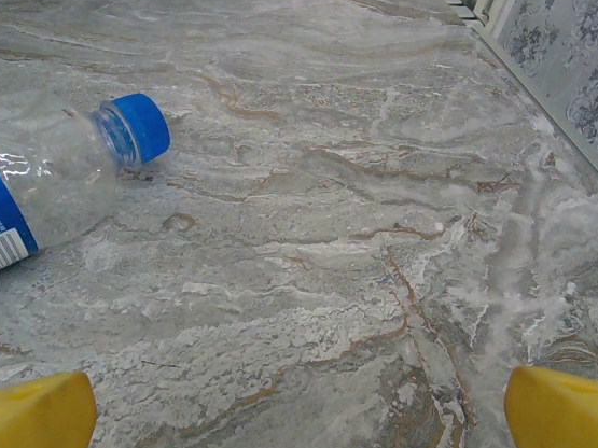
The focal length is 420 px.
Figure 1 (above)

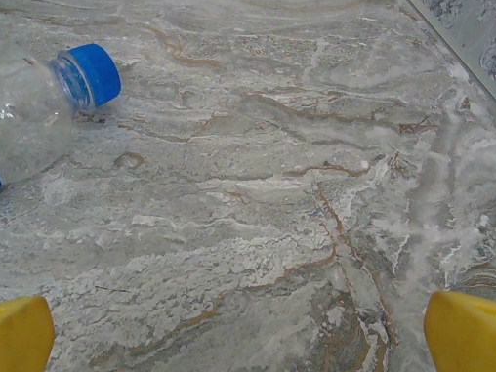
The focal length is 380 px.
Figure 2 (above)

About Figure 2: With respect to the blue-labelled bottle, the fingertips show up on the right side of the frame.
